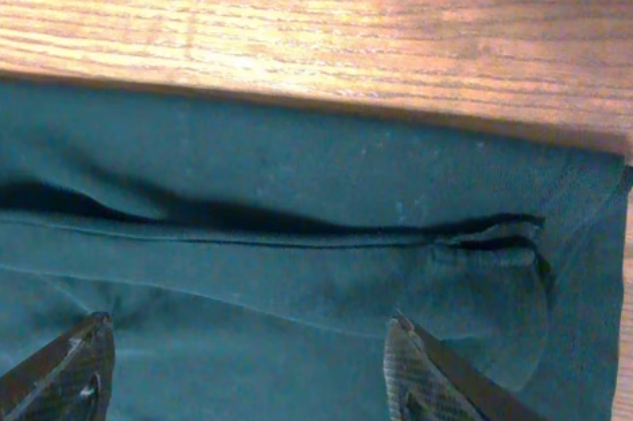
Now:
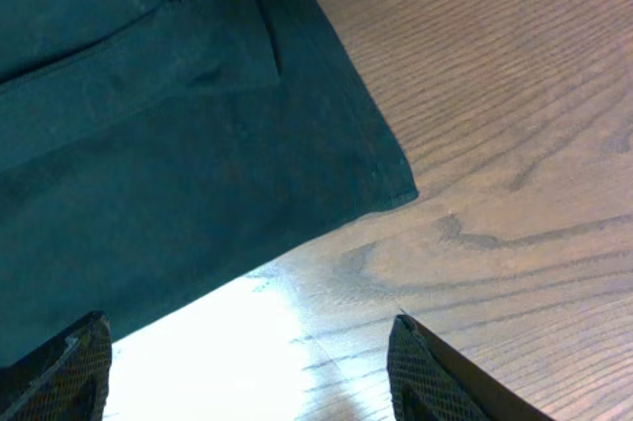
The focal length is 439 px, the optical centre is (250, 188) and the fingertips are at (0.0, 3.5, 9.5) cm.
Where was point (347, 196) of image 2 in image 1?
out of view
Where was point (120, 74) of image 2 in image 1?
[338, 284]
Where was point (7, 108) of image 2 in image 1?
[201, 255]
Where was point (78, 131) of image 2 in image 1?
[261, 307]
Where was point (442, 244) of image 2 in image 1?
out of view
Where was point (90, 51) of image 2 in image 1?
[320, 243]
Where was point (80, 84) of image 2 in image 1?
[290, 272]
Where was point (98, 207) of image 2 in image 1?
[237, 366]
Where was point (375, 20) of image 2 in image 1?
out of view
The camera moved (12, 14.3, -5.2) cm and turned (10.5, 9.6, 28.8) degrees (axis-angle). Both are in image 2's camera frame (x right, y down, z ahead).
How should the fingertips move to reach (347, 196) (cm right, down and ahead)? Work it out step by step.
Same point in image 1: out of view, so can't triangulate
Estimated depth ~ 29.4 cm
Right of the camera = (x - centre x) * depth / focal length = (347 - 250) * 29.4 / 439 = 6.5 cm
Down from the camera = (y - centre y) * depth / focal length = (196 - 188) * 29.4 / 439 = 0.5 cm
Offset = (right, down, depth) - fingertips = (6.5, 0.5, 29.4) - (0.0, 3.5, 9.5) = (6.5, -3.0, 19.9) cm
Would the fingertips close on that exact spot? no
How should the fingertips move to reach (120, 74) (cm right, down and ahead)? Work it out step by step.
Same point in image 1: (338, 284)
Lens distortion: small
Without the rotation = (338, 284) rotated by (-10.5, -9.6, -28.8) degrees = (324, 327)
Disparity in y = 327 - 74 = 253 px
Pixels from centre = 327 - 188 = 139 px
Depth = (focal length * move down - pixels from centre * move ahead) / disparity = (439 * 14.3 - 139 * (-5.2)) / 253 = (6277.7 - (-722.8)) / 253 = 7000.5 / 253 = 27.7 cm
Right of the camera = (x - centre x) * depth / focal length = (120 - 250) * 27.7 / 439 = -8.2 cm
Down from the camera = (y - centre y) * depth / focal length = (74 - 188) * 27.7 / 439 = -7.2 cm
Offset = (right, down, depth) - fingertips = (-8.2, -7.2, 27.7) - (0.0, 3.5, 9.5) = (-8.2, -10.7, 18.2) cm
Would the fingertips close on that exact spot? no
